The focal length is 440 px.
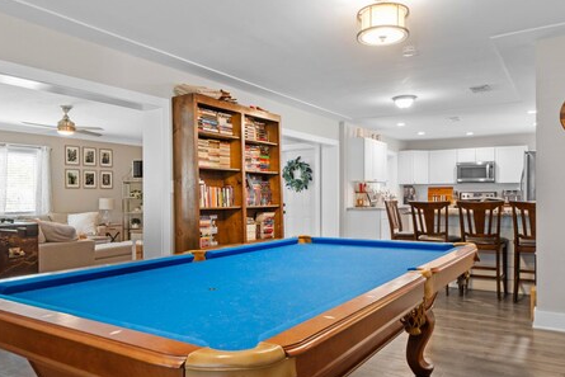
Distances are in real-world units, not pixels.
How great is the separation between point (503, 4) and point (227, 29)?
77.1 inches

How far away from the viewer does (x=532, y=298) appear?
3.87 metres

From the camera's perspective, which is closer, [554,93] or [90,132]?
[554,93]

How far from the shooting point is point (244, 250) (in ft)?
8.91

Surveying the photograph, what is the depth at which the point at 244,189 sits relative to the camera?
4442 mm

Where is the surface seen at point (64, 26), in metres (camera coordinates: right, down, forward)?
(-1.61, -1.20, 3.25)

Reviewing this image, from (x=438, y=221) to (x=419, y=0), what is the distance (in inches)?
105

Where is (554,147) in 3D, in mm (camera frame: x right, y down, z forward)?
(2195, -328, 3498)

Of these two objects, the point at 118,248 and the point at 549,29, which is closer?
the point at 549,29

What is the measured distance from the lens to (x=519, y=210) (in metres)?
4.60

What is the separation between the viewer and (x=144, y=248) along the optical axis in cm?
424

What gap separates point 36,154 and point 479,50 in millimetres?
7678

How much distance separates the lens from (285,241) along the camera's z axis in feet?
10.4

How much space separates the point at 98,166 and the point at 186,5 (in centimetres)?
704

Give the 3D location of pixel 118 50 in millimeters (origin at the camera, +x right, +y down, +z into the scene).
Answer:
(-1398, -1182, 3764)

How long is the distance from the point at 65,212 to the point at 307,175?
4.81m

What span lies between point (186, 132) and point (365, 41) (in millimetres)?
1828

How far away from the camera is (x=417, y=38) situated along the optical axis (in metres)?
3.56

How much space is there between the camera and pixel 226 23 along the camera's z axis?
128 inches

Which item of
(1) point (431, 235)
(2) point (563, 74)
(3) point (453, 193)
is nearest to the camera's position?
(2) point (563, 74)

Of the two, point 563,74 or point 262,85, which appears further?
point 262,85

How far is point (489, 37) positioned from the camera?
3489 mm

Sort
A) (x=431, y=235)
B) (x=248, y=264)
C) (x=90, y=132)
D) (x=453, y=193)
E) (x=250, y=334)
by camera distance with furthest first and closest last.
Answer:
1. (x=453, y=193)
2. (x=90, y=132)
3. (x=431, y=235)
4. (x=248, y=264)
5. (x=250, y=334)
